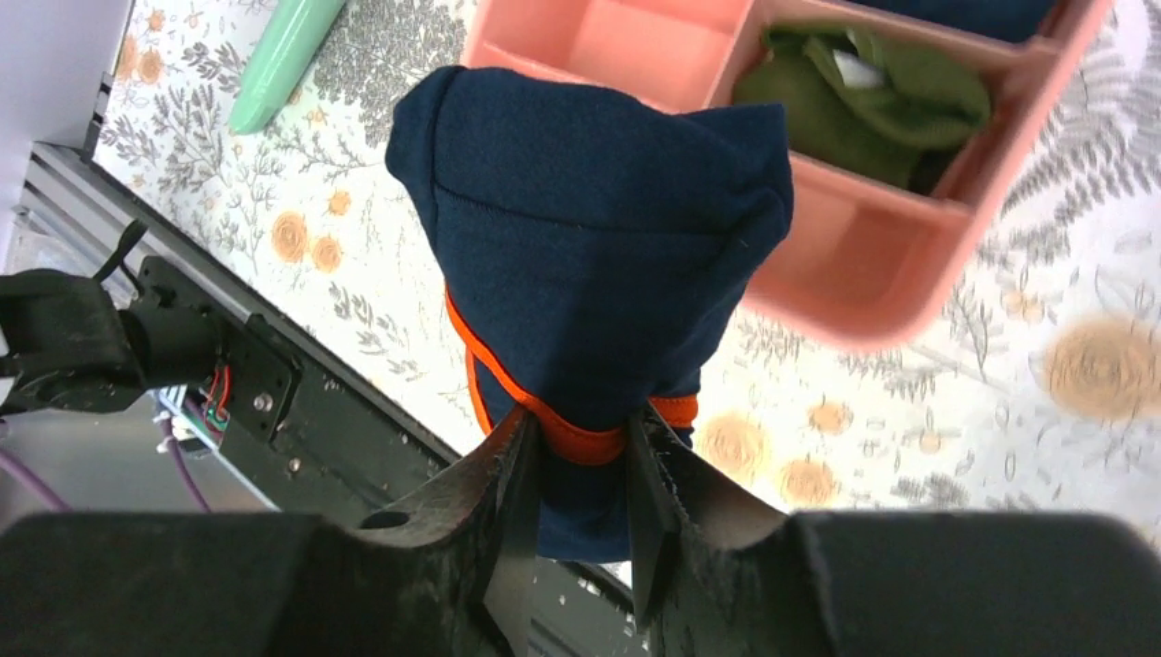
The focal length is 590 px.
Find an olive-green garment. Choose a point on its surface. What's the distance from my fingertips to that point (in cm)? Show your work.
Where the fingertips would meet: pixel (582, 408), depth: about 14.9 cm
Olive-green garment: pixel (876, 103), depth: about 23.4 cm
Forward = object depth - fingertip depth = 23.4 - 14.9 = 8.5 cm
Right of the fingertips: about 11.7 cm
Down from the fingertips: about -11.1 cm
Straight-line distance = sqrt(forward^2 + right^2 + down^2) = sqrt(8.5^2 + 11.7^2 + (-11.1)^2) = 18.2 cm
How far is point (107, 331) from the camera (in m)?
0.381
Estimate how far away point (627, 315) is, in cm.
11.2
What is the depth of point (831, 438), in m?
0.309
